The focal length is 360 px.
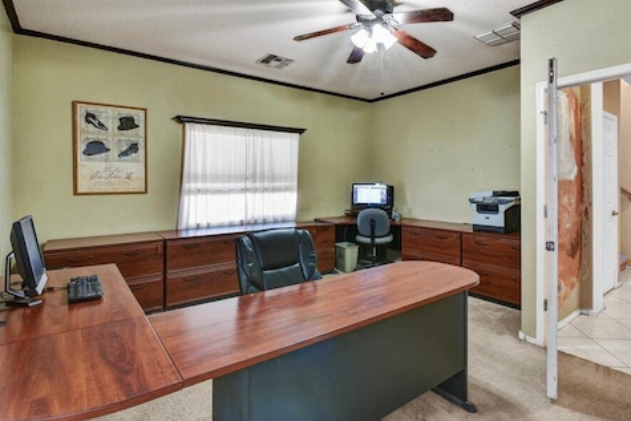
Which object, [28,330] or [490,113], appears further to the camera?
[490,113]

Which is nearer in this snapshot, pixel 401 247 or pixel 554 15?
pixel 554 15

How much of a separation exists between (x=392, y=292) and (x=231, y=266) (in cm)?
261

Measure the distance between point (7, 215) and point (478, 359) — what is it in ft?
12.9

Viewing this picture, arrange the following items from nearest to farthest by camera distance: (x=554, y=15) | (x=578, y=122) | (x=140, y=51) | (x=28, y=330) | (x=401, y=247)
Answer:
(x=28, y=330), (x=554, y=15), (x=578, y=122), (x=140, y=51), (x=401, y=247)

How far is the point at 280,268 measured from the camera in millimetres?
2363

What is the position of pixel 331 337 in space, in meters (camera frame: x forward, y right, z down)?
(1.52, 0.07, 0.53)

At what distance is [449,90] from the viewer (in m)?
4.79

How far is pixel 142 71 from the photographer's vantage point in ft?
13.4

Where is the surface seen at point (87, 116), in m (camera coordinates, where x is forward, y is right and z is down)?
(3.83, -2.31, -0.97)

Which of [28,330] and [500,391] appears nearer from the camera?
[28,330]

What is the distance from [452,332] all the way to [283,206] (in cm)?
335

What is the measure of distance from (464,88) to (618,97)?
188 cm

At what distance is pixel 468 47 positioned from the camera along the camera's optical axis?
3612 millimetres

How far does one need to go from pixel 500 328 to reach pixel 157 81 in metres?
4.43

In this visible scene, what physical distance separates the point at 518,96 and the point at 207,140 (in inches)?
148

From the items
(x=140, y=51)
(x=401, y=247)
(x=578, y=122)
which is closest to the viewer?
(x=578, y=122)

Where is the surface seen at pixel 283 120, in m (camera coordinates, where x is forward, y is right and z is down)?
(5.14, -0.43, -1.30)

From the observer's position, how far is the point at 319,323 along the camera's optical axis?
1.56m

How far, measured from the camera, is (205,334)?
149 cm

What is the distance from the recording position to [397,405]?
187cm

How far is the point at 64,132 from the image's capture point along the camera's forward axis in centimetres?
374

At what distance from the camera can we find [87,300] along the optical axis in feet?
6.33
